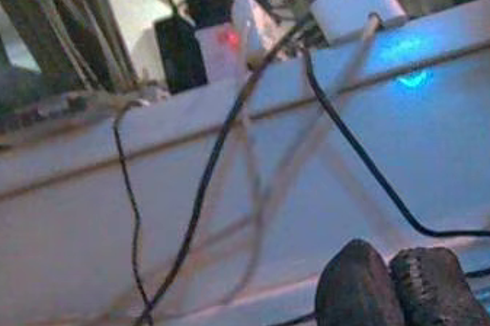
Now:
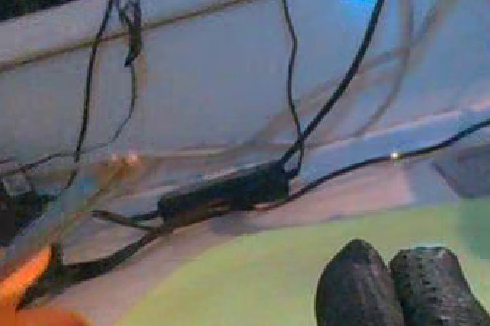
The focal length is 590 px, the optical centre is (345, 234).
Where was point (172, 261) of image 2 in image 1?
out of view
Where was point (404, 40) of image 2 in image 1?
[254, 206]
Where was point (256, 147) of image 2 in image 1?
[108, 321]
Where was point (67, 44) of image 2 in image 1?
out of view
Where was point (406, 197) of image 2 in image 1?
out of view
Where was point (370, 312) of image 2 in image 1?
on the gripper
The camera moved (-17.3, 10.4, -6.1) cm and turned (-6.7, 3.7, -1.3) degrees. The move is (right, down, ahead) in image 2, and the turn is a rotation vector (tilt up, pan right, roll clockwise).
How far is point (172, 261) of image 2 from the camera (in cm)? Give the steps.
In image 1: out of view, so can't triangulate
Depth ≈ 45.9 cm
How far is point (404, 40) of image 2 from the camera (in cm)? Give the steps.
In image 1: (254, 206)
Lens distortion: small
Corrected for the turn = (254, 206) rotated by (6.7, -3.7, 1.3) degrees = (215, 133)
Shift in x = 215 − 404 = -189 px
Pixels from centre = 215 − 345 = -130 px
Depth = (focal length × move right − pixels from centre × move ahead) / shift = (590 × (-17.3) − (-130) × (-6.1)) / (-189) = (-10207 − 793) / (-189) = -11000 / (-189) = 58.2 cm
